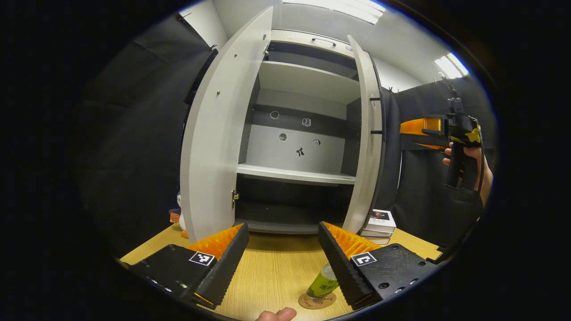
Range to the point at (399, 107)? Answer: The point at (399, 107) appears at a camera distance of 897 millimeters.
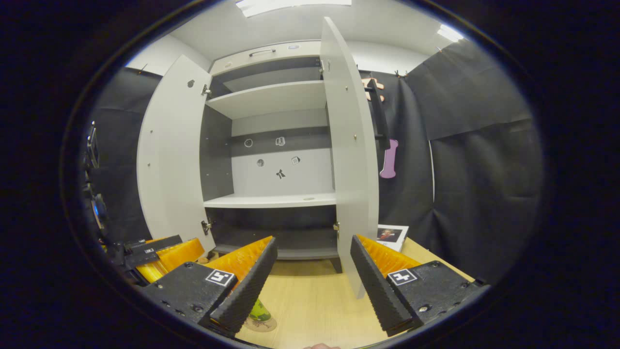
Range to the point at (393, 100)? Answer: The point at (393, 100) appears at a camera distance of 879 millimeters.
